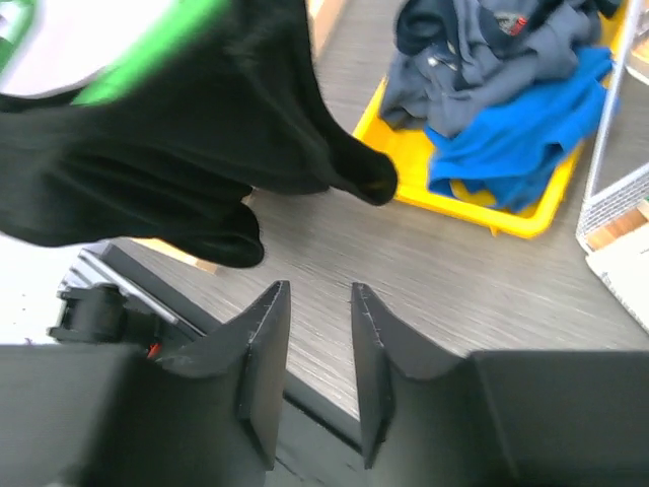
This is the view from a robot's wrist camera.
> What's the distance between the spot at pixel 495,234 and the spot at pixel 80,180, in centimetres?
Somewhere around 38.8 cm.
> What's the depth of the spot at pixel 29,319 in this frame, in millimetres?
Maybe 477 mm.
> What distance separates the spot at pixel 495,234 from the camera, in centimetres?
43.0 cm.
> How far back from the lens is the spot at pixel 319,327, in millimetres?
It's roughly 492 mm from the lens.
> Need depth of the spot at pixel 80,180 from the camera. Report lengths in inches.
The camera is 7.3 in from the spot at pixel 80,180.
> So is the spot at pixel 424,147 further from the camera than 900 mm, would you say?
no
